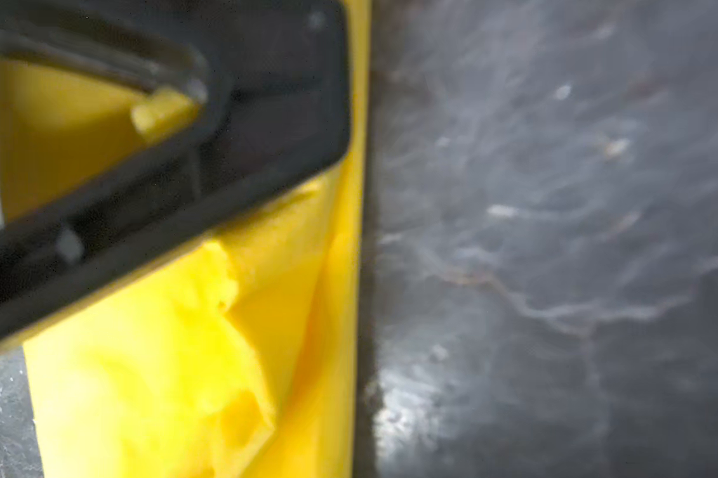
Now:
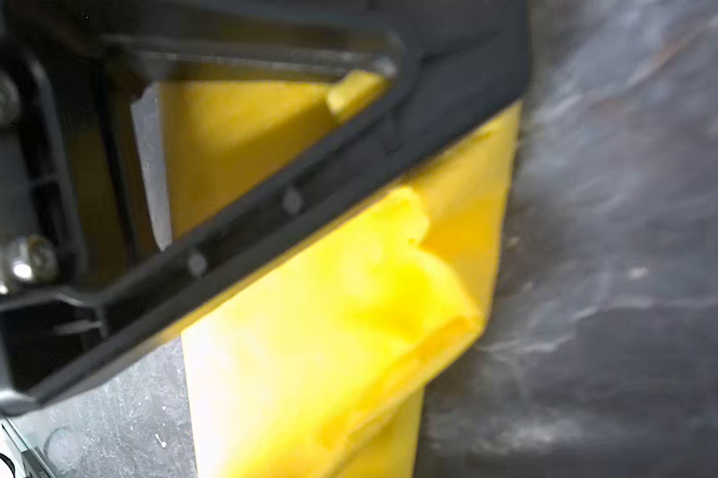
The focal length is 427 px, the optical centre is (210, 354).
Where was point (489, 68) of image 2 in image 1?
moved
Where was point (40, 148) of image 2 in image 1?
moved
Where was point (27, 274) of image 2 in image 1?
moved
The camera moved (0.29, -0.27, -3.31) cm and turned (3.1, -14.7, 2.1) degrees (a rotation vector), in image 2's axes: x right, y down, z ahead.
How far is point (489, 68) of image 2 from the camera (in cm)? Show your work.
Match in image 1: it moved, so can't triangulate
Depth by eye ≈ 5.2 cm
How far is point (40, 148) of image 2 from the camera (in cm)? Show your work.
Match in image 1: it moved, so can't triangulate
Depth by eye ≈ 6.4 cm
